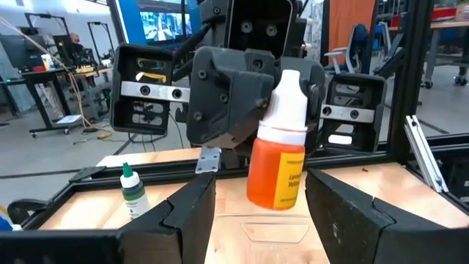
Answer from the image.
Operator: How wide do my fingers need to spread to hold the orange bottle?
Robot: 0.015 m
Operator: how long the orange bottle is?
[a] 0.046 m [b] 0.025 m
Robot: [a]
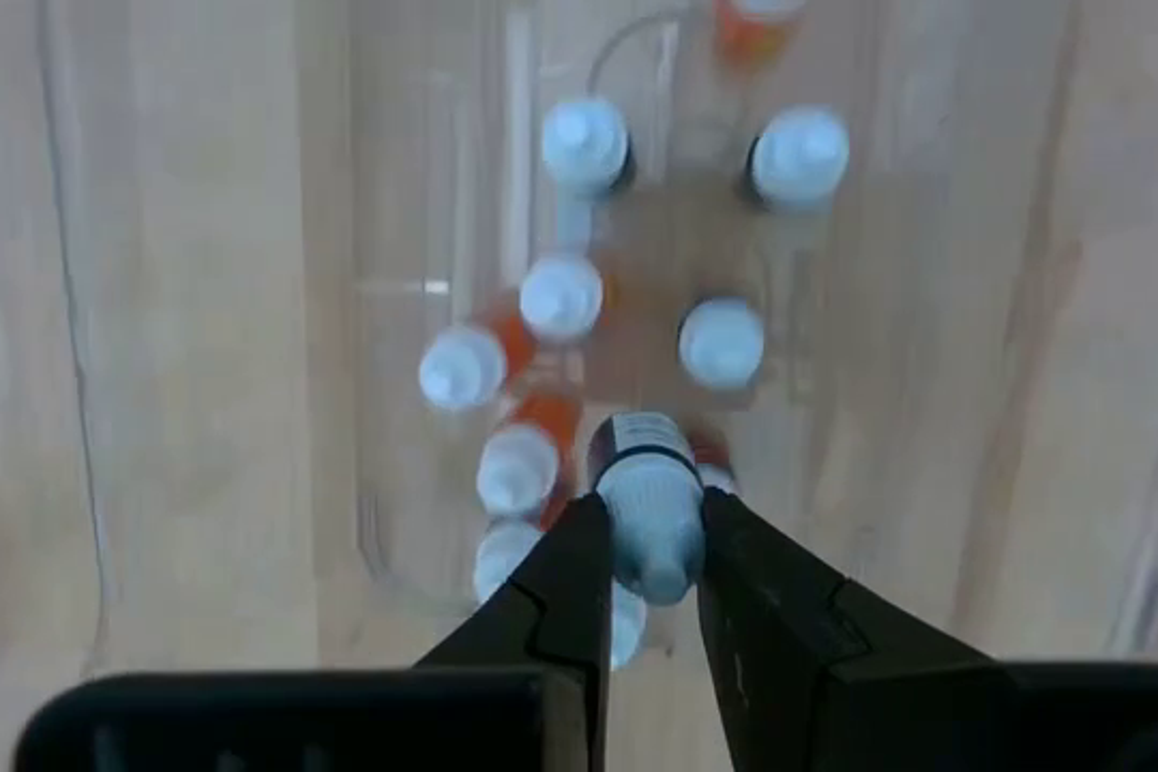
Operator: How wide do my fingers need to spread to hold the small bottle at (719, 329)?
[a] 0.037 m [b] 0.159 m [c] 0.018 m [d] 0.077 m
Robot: [c]
